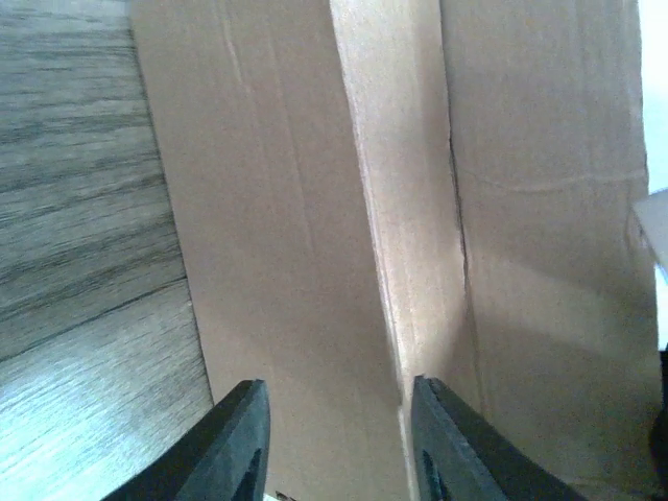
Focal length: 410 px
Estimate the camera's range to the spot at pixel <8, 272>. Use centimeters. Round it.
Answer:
About 12 centimeters from the camera.
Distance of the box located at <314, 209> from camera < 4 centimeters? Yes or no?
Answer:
No
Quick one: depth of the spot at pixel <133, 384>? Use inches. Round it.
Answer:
Looks like 6 inches.
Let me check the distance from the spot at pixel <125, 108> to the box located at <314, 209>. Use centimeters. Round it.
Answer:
Just about 9 centimeters.
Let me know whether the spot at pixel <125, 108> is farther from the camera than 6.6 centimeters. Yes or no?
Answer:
Yes
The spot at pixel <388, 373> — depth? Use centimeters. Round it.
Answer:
I'd estimate 10 centimeters.
